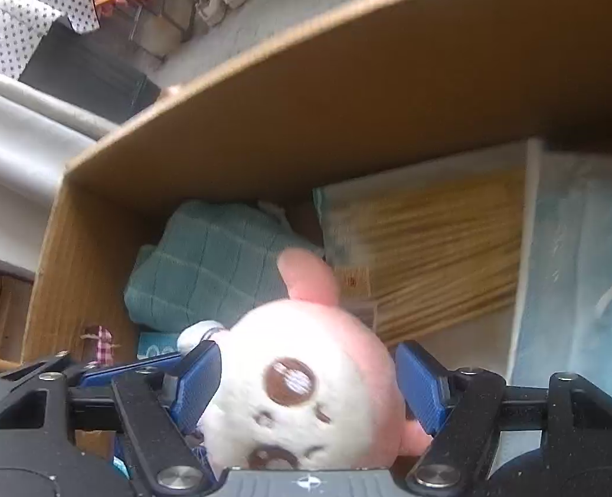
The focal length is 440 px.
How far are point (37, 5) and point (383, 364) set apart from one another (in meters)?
1.399

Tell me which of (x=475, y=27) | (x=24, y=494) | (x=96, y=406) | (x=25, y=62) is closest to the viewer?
(x=24, y=494)

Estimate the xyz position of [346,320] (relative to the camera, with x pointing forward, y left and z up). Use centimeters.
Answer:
(16.8, -1.6, -2.8)

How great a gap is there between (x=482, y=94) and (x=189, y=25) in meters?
1.790

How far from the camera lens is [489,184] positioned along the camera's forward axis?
0.191 meters

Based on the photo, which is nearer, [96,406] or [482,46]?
[96,406]

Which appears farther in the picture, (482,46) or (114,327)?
(114,327)

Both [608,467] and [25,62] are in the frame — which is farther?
[25,62]

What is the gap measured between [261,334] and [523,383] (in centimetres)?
10.4

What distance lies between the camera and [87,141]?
3.383ft

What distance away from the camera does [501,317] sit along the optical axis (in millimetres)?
176

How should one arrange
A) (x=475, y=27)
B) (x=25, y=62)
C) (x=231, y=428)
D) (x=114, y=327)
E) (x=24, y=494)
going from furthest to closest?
1. (x=25, y=62)
2. (x=114, y=327)
3. (x=231, y=428)
4. (x=475, y=27)
5. (x=24, y=494)

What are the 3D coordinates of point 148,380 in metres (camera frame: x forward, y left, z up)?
(0.102, 0.039, -0.033)

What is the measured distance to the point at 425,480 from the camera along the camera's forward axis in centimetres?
6.1

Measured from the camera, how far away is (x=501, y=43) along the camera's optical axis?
5.39 inches

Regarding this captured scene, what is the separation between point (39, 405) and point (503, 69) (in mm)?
183

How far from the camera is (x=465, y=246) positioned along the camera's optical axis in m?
0.193

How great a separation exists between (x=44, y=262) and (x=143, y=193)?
0.083m

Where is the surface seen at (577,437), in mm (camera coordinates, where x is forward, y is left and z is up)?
(64, -49, -34)

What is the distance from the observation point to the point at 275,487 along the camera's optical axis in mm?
61

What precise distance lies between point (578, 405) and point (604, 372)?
77 millimetres

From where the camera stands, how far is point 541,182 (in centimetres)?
16.3

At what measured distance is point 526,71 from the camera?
14.5cm
